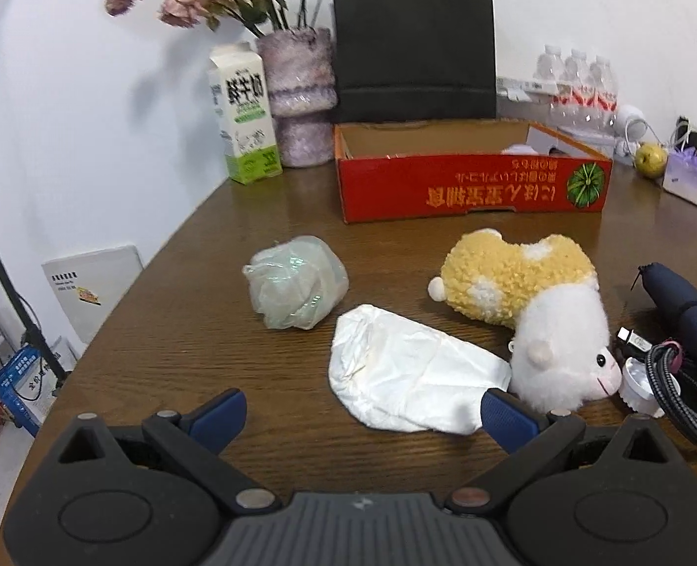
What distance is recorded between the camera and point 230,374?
8.78 inches

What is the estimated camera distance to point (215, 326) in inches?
10.45

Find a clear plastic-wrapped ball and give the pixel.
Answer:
(295, 288)

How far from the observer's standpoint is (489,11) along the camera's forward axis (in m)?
0.43

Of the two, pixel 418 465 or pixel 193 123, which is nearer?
pixel 418 465

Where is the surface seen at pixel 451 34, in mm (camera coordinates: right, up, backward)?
(157, 396, -468)

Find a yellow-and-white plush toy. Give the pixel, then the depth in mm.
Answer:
[539,313], 173 mm

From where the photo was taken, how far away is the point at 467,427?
0.17 meters

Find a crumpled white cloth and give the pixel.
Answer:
(410, 372)

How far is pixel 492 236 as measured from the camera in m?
0.23

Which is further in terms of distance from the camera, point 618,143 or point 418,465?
point 618,143

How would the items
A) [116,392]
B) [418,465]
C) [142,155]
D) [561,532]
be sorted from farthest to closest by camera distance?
[142,155], [116,392], [418,465], [561,532]

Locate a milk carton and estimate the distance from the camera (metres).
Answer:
[245, 116], 0.517 metres

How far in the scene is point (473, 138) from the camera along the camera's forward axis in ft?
1.79

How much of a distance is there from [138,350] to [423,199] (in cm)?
30.3

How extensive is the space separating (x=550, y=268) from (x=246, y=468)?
0.20 metres

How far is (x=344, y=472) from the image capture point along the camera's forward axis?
160mm

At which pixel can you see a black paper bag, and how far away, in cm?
(413, 47), 48.9 cm

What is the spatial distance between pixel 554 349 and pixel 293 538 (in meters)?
0.15

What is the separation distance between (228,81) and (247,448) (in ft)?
1.68

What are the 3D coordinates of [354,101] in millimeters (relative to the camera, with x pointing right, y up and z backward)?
(7, 294, -543)

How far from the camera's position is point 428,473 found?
0.15 metres
